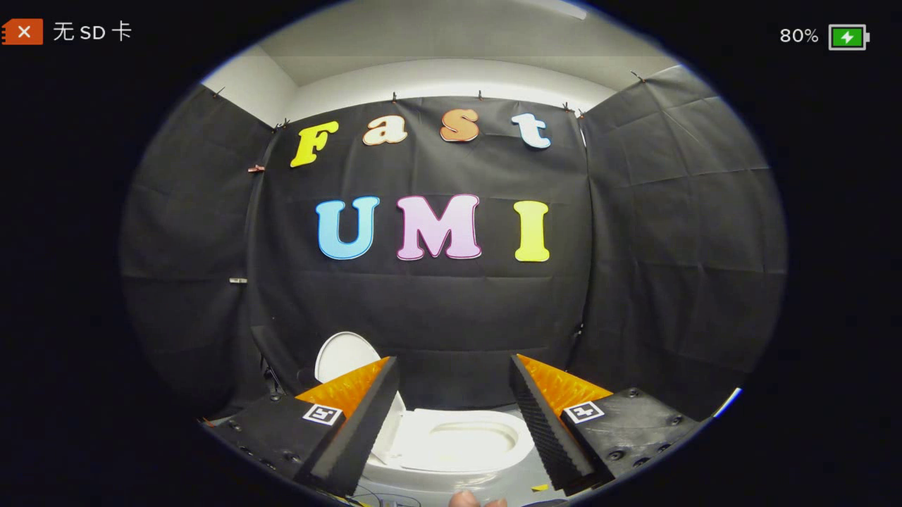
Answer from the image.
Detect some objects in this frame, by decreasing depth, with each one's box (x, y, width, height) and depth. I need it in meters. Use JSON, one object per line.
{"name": "yellow letter I", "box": [514, 201, 36, 61], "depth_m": 0.995}
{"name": "purple letter M", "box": [397, 194, 84, 67], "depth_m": 0.989}
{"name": "black curtain", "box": [248, 97, 343, 312], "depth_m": 0.977}
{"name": "yellow letter F", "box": [290, 121, 49, 47], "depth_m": 0.969}
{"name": "blue letter U", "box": [316, 196, 63, 64], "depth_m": 0.955}

